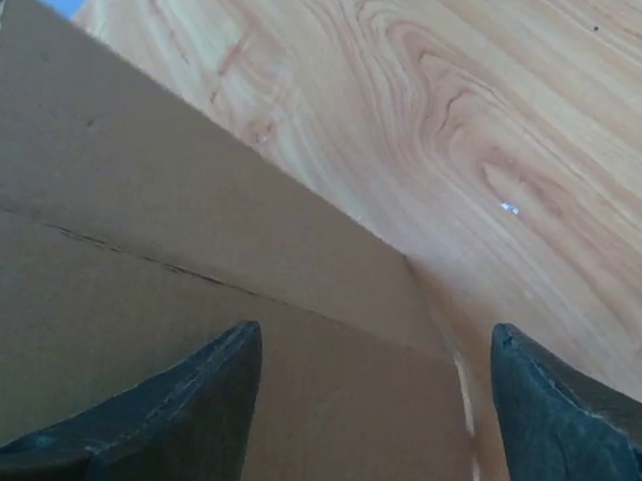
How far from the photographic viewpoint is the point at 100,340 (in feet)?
0.413

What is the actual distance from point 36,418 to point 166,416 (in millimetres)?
36

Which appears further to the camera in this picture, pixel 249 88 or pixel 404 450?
pixel 249 88

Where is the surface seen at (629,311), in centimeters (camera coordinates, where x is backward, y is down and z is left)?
(-19.8, 2.5, -11.0)

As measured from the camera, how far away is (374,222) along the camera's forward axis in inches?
11.41

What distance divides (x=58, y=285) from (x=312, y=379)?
78 millimetres

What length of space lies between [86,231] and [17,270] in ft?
0.058

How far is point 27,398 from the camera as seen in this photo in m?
0.112

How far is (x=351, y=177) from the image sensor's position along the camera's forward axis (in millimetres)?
312

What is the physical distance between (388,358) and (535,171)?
10.7cm

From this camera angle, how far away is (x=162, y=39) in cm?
51.9

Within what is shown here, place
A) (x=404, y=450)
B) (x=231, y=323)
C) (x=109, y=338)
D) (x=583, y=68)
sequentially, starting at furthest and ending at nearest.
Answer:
(x=583, y=68) > (x=404, y=450) > (x=231, y=323) > (x=109, y=338)

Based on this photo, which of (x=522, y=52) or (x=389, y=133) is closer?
(x=522, y=52)

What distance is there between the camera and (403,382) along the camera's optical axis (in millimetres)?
202

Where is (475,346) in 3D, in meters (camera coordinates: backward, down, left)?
(-0.231, 0.043, -0.062)

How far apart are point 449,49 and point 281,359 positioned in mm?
204

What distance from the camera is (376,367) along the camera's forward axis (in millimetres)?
194

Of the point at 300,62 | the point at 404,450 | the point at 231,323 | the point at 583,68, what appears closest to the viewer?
the point at 231,323

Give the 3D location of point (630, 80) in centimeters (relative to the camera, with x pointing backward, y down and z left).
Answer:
(-23.0, -6.6, -12.7)

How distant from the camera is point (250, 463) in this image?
0.150m

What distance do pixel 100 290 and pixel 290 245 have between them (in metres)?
0.072

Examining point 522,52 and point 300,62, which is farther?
point 300,62

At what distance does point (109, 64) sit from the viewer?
162mm
